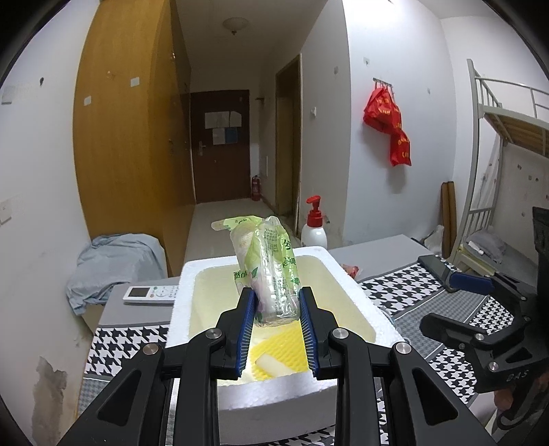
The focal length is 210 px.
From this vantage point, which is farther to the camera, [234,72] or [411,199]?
[234,72]

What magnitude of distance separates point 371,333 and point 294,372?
13.1 cm

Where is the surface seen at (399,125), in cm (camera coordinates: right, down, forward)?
(88.5, -81.2, 116.7)

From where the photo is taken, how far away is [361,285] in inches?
17.39

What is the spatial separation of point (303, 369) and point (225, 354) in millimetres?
205

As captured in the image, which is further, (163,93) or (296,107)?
(296,107)

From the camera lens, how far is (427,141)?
143.0 centimetres

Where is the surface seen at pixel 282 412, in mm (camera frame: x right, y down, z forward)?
(4, 116, 106)

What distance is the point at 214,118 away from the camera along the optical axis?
314.8 centimetres

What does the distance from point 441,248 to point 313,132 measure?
1847 millimetres

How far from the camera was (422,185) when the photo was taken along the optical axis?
5.300ft

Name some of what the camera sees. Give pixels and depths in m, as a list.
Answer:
- open white styrofoam box (350,285): 0.195 m

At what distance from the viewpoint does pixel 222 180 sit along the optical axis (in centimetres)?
366.5

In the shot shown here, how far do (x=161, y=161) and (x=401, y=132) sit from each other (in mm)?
1799

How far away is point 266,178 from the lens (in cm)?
331.2

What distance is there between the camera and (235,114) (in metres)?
3.22

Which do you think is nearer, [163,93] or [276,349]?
[276,349]

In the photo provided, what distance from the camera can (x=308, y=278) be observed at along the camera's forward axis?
25.5cm
